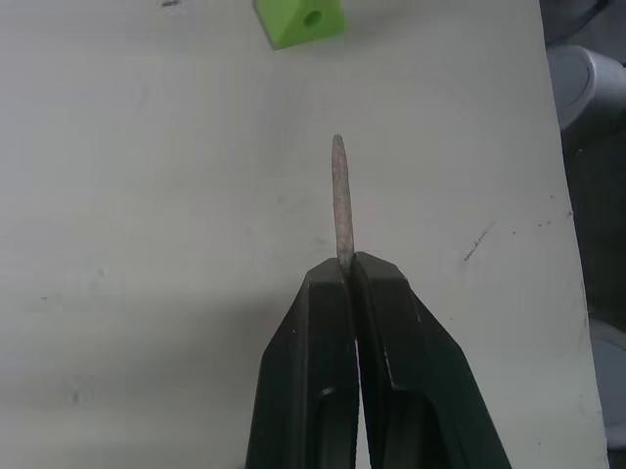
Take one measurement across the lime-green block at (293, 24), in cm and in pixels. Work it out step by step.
Actual size ~ 3.4 cm
Opposite edges: (261, 24), (344, 24)
Size in the image = 344 - 261 = 83 px
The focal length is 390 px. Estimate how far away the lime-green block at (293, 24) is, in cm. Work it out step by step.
Distance from the camera = focal length * actual size / size in the image = 390 * 3.4 / 83 = 16.0 cm
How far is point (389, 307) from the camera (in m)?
0.07
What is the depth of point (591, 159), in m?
0.31
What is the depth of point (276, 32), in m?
0.15
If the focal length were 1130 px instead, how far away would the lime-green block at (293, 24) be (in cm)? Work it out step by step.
Distance from the camera = focal length * actual size / size in the image = 1130 * 3.4 / 83 = 46.3 cm
